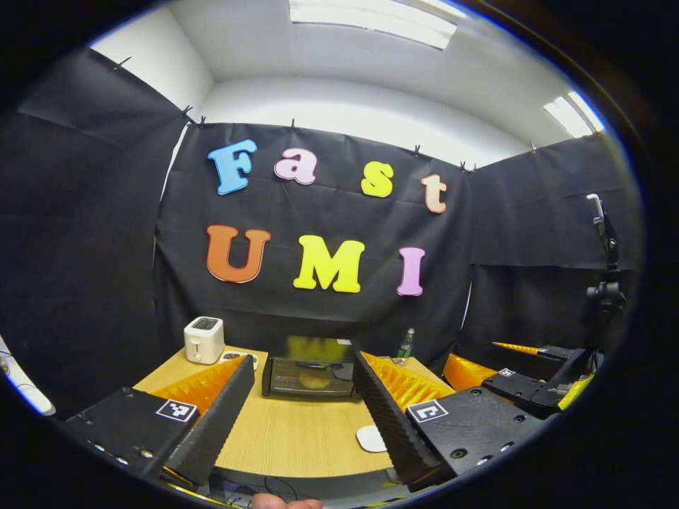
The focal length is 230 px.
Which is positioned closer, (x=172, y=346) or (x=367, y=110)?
(x=172, y=346)

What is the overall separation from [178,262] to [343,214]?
0.849 m

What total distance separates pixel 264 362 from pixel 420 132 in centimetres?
183.1

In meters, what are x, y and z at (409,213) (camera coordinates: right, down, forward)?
(0.386, -0.249, 1.170)

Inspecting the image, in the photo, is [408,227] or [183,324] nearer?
[183,324]

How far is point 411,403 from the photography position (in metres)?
0.076

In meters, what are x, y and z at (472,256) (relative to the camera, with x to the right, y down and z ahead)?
(0.805, 0.007, 1.187)

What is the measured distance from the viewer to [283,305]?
1.011 m

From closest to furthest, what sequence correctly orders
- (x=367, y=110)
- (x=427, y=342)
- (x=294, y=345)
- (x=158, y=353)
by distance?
1. (x=294, y=345)
2. (x=158, y=353)
3. (x=427, y=342)
4. (x=367, y=110)

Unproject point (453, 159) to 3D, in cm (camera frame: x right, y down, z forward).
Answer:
(83.5, -76.4, 133.8)

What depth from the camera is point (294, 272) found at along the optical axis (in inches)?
41.05

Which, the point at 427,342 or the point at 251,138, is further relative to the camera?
the point at 427,342

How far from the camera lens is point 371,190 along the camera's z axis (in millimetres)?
1157

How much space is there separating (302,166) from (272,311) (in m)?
0.824

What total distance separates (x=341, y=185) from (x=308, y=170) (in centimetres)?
19.5

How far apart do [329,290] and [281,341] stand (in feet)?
1.475

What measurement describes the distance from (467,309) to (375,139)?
4.221ft

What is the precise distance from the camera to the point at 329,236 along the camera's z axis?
3.590 feet

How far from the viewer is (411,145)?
4.265 feet

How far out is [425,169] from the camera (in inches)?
47.99

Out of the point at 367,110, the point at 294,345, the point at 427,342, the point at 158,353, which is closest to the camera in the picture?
the point at 294,345

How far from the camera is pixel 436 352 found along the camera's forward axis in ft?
3.715

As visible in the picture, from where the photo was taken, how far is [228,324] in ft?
3.020
